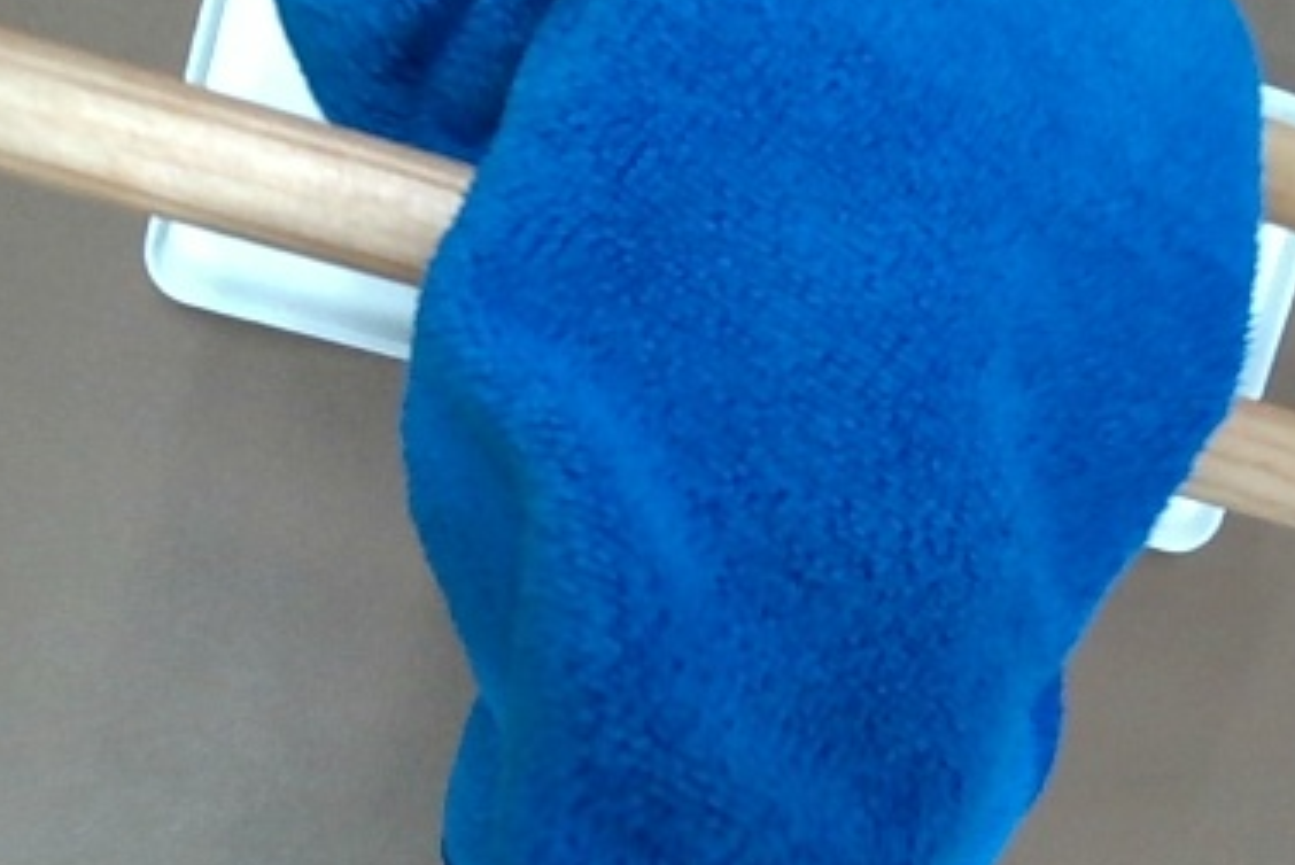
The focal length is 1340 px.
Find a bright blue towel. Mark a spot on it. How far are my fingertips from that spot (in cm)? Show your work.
Where the fingertips would meet: pixel (598, 854), depth ≈ 16.4 cm
Bright blue towel: pixel (828, 353), depth ≈ 12.8 cm
Ahead = object depth - fingertip depth = 12.8 - 16.4 = -3.6 cm
Right of the fingertips ≈ 2.4 cm
Down from the fingertips ≈ -6.2 cm
Distance = sqrt(ahead^2 + right^2 + down^2) = sqrt((-3.6)^2 + 2.4^2 + (-6.2)^2) = 7.6 cm
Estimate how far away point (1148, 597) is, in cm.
31.2
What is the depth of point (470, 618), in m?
0.132
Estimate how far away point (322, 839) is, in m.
0.291
